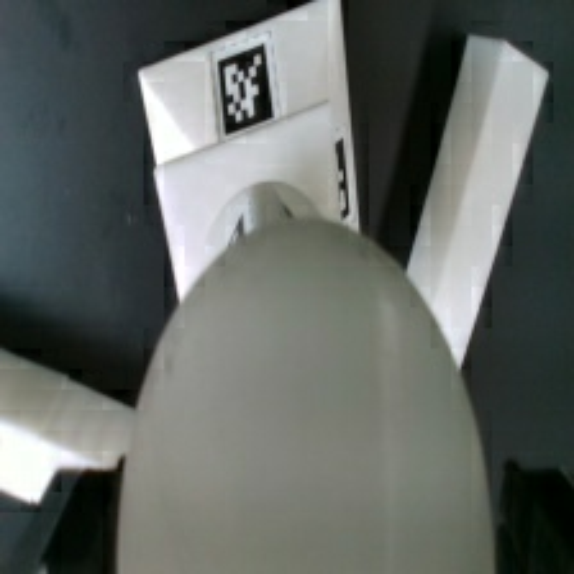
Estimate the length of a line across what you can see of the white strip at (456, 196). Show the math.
Real size: about 3.4 cm
Endpoints: (428, 189), (505, 209)
Size in pixels = sqrt((505 - 428)^2 + (209 - 189)^2) = 80 px
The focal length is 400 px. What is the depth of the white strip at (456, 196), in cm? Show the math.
Depth = focal length * real size / size in pixels = 400 * 3.4 / 80 = 17.0 cm
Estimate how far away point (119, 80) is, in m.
0.177
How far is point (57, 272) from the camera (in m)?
0.191
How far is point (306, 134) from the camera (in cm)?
12.7
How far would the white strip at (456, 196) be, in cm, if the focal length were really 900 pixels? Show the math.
Depth = focal length * real size / size in pixels = 900 * 3.4 / 80 = 38.2 cm
